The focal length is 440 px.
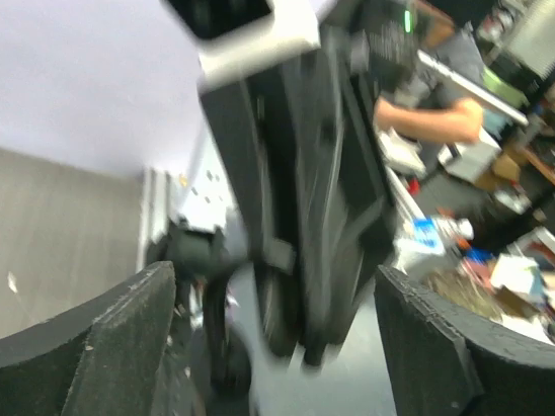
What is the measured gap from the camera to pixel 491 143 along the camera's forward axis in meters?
3.863

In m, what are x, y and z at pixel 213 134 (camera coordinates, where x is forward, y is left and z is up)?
(0.196, 0.029, 0.033)

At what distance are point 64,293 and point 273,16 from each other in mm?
516

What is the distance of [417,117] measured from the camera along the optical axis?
1.181 meters

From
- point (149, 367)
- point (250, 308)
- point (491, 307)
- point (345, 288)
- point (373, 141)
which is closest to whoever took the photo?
point (149, 367)

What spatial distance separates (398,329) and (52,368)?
0.277ft

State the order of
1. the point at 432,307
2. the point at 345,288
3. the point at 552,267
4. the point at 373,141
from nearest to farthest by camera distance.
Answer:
the point at 432,307 → the point at 345,288 → the point at 373,141 → the point at 552,267

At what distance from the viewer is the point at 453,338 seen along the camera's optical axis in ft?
0.271

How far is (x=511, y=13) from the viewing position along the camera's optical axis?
4.536 meters

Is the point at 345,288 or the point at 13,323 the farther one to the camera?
the point at 13,323

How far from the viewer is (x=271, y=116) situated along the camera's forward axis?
0.190 m

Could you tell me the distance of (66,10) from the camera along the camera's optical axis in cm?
66.1

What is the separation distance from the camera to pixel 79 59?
70.7 centimetres

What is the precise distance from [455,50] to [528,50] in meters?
4.255

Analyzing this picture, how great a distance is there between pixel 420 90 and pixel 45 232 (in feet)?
2.636

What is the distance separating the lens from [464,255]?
3001 millimetres

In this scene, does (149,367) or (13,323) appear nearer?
(149,367)

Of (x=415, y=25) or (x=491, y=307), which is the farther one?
(x=491, y=307)

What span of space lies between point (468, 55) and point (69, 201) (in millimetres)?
851

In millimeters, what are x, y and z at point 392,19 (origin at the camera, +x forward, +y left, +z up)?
(244, -64, 105)

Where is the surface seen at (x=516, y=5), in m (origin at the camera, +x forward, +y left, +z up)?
(4.503, -2.467, 2.094)

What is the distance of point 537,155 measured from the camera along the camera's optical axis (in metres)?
2.752

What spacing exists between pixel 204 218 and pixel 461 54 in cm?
70.9
